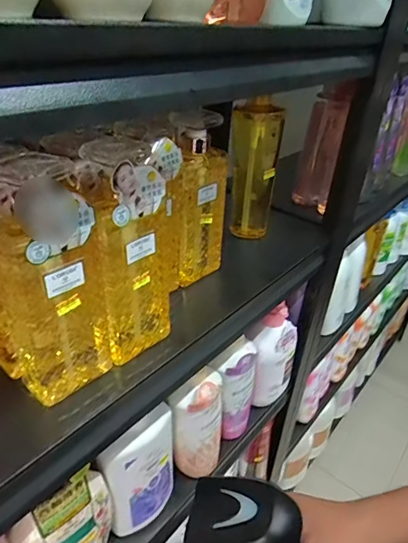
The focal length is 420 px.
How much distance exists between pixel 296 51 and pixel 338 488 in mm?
1639

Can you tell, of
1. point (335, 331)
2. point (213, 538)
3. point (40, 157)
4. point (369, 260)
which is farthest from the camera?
point (369, 260)

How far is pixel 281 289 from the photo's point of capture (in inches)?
25.15

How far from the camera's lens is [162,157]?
43.4 cm

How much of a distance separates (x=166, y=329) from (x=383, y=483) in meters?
1.597

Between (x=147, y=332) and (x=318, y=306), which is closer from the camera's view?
(x=147, y=332)

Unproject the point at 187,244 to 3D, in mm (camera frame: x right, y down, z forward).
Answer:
(-21, -35, 536)

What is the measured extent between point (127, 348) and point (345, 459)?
61.91 inches

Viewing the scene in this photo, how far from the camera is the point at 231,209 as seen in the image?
691mm

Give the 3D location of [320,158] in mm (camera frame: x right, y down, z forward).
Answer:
(231, -224, 826)

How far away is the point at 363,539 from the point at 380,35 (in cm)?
56.5

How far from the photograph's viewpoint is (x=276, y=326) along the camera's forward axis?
747mm

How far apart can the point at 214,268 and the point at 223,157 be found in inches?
6.19

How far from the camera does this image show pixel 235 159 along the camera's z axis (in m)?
0.652

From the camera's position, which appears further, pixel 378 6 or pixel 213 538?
pixel 378 6

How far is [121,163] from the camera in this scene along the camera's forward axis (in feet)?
1.108

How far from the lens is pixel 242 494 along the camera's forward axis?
0.379 metres

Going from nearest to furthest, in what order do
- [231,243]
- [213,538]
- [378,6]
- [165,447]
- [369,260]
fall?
1. [213,538]
2. [378,6]
3. [165,447]
4. [231,243]
5. [369,260]

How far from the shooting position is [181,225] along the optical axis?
0.511 metres

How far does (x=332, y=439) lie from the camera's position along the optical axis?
1.741 m

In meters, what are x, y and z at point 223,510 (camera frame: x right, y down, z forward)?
(0.018, 0.215, 0.375)

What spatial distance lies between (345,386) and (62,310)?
5.390 ft
